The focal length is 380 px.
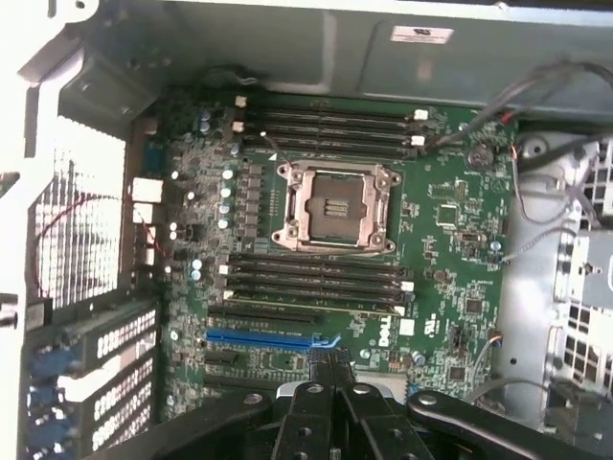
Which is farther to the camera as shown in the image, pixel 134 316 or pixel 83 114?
pixel 134 316

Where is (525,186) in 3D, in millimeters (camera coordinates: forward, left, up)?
(321, -189, 42)

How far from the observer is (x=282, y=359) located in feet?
1.060

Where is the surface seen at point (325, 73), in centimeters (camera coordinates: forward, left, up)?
(27.4, -1.4, 11.8)

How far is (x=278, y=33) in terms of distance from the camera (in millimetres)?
219

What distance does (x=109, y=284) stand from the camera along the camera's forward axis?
0.276 meters

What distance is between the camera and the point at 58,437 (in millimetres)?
211

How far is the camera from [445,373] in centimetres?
31.8

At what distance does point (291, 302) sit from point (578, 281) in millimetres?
204

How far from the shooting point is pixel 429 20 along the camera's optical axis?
6.78 inches

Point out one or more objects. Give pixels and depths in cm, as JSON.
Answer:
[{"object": "motherboard", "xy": [435, 241], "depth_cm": 31.4}]

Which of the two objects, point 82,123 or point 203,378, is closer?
point 82,123

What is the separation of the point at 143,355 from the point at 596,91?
0.383 metres

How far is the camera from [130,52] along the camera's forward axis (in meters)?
0.225

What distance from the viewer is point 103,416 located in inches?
9.61

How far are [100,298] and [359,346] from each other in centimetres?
20.5

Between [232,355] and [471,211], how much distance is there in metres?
0.235

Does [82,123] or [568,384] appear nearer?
[82,123]
